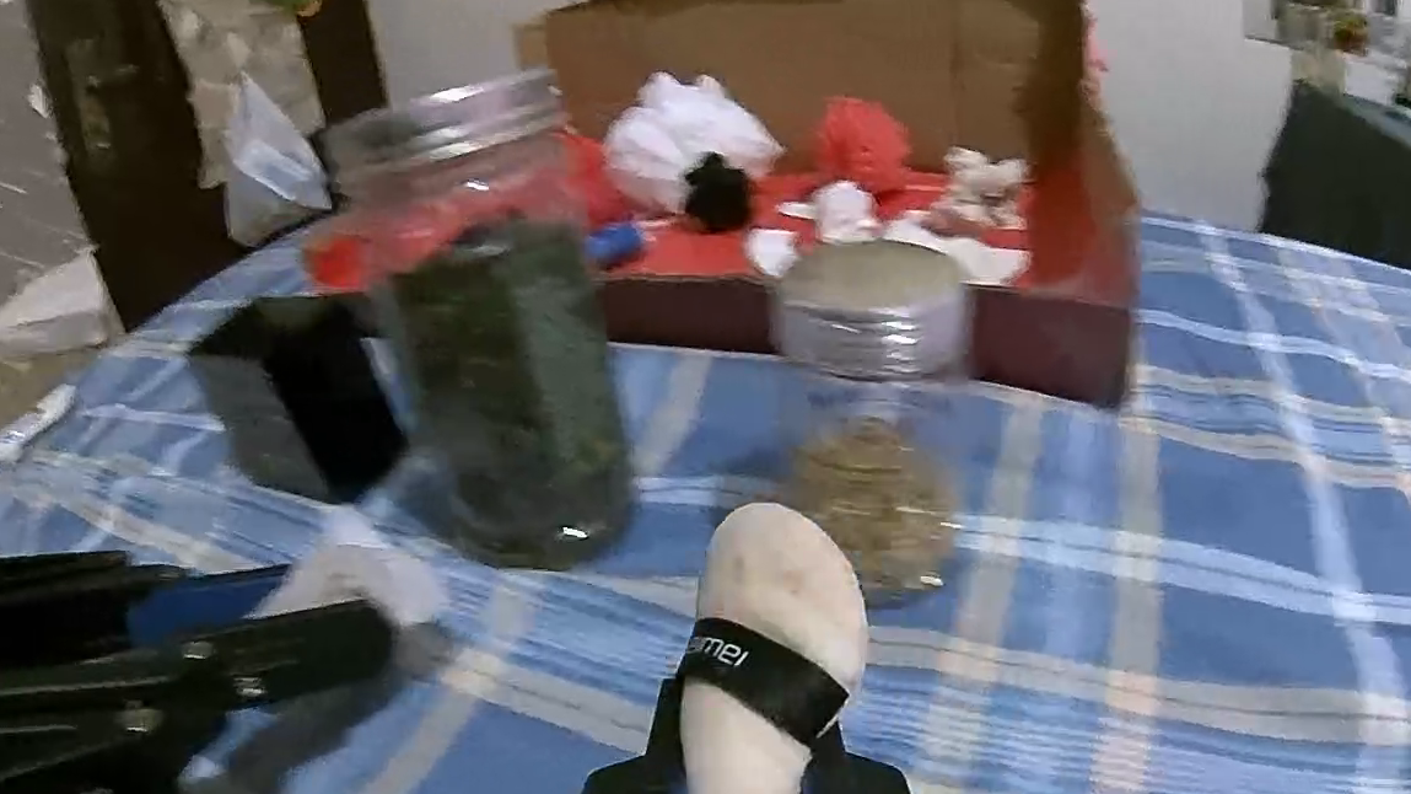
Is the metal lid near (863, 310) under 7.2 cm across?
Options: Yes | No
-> Yes
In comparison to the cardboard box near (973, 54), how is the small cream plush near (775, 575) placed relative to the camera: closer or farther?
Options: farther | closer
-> closer
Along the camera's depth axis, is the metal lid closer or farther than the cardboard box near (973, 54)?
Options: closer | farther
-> closer
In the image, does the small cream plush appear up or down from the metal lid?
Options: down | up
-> down
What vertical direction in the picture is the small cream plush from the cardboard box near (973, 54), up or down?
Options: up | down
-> down
